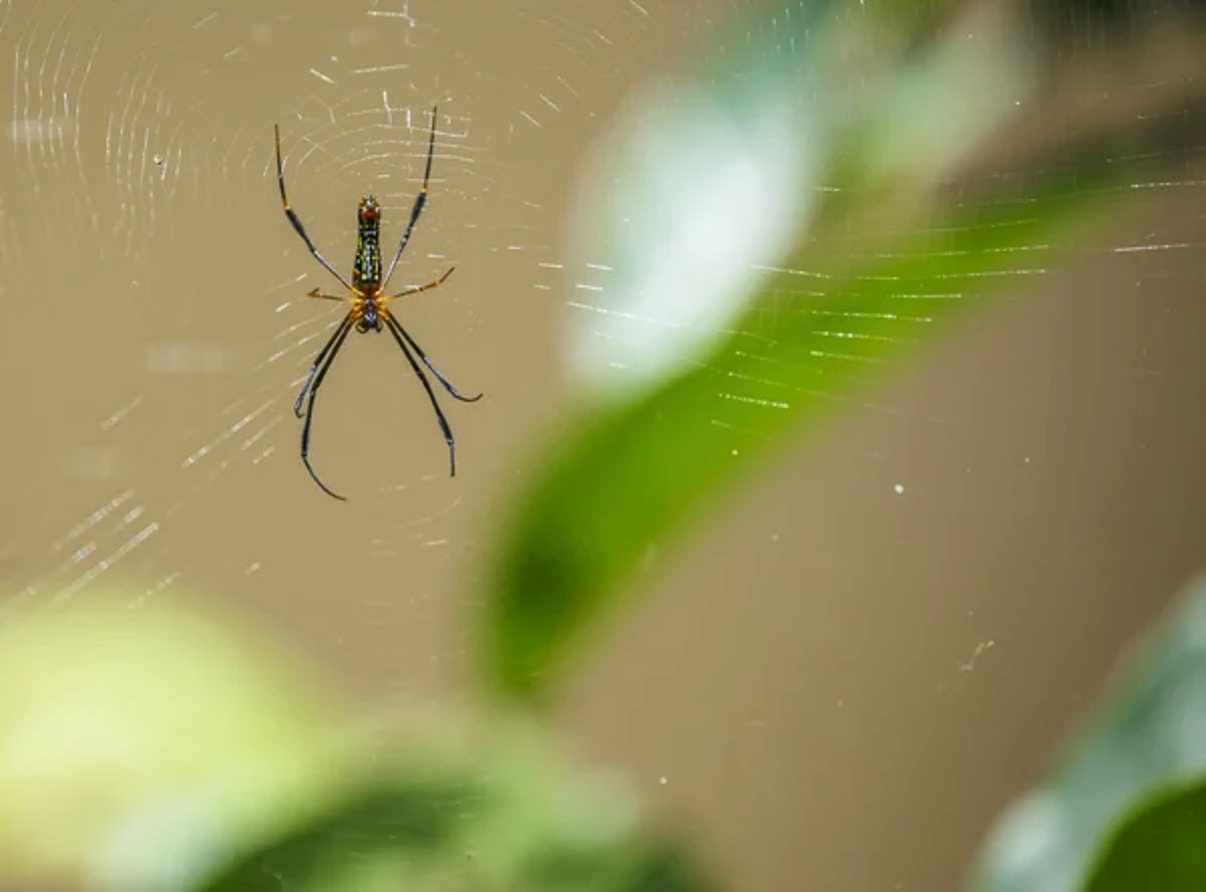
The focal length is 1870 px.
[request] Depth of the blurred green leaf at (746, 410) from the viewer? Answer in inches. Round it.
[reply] 18 inches
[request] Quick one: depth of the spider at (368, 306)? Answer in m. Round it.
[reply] 0.61 metres
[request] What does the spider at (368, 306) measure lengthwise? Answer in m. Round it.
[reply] 0.13 metres
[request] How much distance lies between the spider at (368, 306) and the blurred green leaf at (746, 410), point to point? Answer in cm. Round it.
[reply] 20 centimetres
